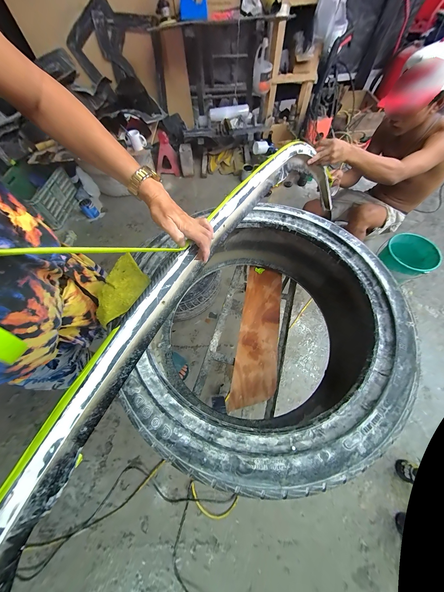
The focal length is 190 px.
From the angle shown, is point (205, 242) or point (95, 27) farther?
point (95, 27)

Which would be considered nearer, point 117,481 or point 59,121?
point 59,121

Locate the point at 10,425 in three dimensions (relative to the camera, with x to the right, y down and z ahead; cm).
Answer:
(-115.6, 70.9, 106.1)

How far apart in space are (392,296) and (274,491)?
433 mm

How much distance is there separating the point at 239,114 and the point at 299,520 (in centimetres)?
299.4

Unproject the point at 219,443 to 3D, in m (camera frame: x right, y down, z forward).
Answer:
(-0.004, 0.241, 0.318)

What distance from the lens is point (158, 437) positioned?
32.4 centimetres

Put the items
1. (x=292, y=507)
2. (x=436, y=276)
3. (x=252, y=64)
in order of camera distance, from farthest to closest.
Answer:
(x=252, y=64) → (x=436, y=276) → (x=292, y=507)

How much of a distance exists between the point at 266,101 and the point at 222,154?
693 mm

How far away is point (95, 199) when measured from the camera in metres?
1.87

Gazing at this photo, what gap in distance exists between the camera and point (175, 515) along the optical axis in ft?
2.85

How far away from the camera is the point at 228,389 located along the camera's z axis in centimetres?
110.0

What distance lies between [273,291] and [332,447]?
49.3cm

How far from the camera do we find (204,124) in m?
1.95

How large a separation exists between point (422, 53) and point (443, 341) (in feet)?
4.79

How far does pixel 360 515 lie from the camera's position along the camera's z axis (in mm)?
864

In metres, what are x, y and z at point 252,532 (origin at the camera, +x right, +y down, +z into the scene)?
(0.130, 1.016, 0.834)

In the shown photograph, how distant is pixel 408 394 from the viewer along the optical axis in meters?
0.34

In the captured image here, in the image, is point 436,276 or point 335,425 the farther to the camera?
point 436,276

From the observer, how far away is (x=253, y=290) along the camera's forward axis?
734 mm

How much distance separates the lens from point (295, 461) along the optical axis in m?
0.30

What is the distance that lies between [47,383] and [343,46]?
9.034ft

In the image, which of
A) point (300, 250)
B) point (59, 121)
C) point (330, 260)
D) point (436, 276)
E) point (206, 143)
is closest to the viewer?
point (59, 121)
